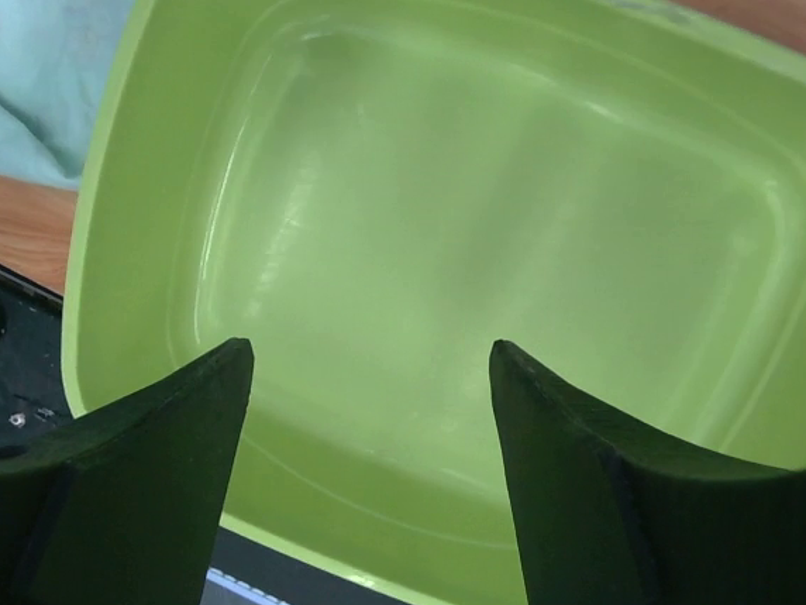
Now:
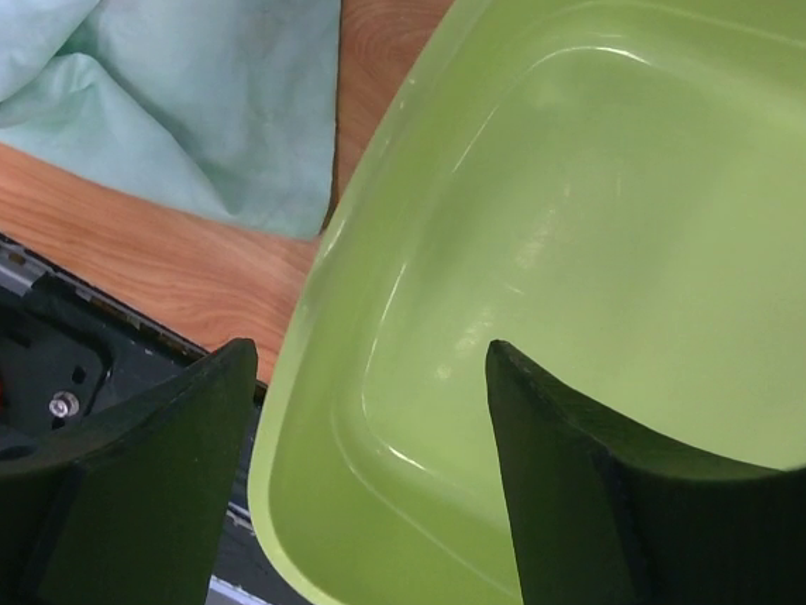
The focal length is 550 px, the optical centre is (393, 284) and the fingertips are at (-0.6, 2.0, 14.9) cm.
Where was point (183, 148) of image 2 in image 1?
[36, 136]
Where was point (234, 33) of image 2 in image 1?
[64, 46]
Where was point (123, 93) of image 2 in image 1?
out of view
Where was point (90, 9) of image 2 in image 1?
out of view
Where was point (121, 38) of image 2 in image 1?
out of view
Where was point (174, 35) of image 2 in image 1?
[24, 53]
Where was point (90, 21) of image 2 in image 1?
out of view
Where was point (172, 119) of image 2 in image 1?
[30, 116]
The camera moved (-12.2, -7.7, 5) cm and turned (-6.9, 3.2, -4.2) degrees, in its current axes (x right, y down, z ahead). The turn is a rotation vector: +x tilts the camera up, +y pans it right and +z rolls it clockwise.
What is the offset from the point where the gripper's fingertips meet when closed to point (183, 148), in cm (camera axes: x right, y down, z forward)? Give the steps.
Match in image 1: (36, 136)
Lens distortion: small
Corrected for the turn = (36, 136) rotated by (6.9, -3.2, 4.2) degrees = (-12, 25)
Parallax in x = -12 - 183 = -195 px
Pixels from centre = -12 - 393 = -405 px
Depth = (focal length * move right - pixels from centre * move ahead) / parallax = (550 * (-12.2) - (-405) * 5) / (-195) = (-6710 - (-2025)) / (-195) = -4685 / (-195) = 24.0 cm
Right of the camera = (x - centre x) * depth / focal length = (183 - 393) * 24.0 / 550 = -9.2 cm
Down from the camera = (y - centre y) * depth / focal length = (148 - 284) * 24.0 / 550 = -5.9 cm
From the fingertips = (right, down, depth) - fingertips = (-9.2, -5.9, 24.0) - (-0.6, 2.0, 14.9) = (-8.6, -7.9, 9.1) cm
Would closing now pinch that exact spot? no
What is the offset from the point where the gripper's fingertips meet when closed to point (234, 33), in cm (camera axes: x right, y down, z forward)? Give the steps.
Match in image 1: (64, 46)
Lens distortion: small
Corrected for the turn = (64, 46) rotated by (6.9, -3.2, 4.2) degrees = (20, -76)
Parallax in x = 20 - 234 = -214 px
Pixels from centre = 20 - 393 = -373 px
Depth = (focal length * move right - pixels from centre * move ahead) / parallax = (550 * (-12.2) - (-373) * 5) / (-214) = (-6710 - (-1865)) / (-214) = -4845 / (-214) = 22.6 cm
Right of the camera = (x - centre x) * depth / focal length = (234 - 393) * 22.6 / 550 = -6.5 cm
Down from the camera = (y - centre y) * depth / focal length = (33 - 284) * 22.6 / 550 = -10.3 cm
From the fingertips = (right, down, depth) - fingertips = (-6.5, -10.3, 22.6) - (-0.6, 2.0, 14.9) = (-5.9, -12.3, 7.7) cm
Would closing now pinch that exact spot? no
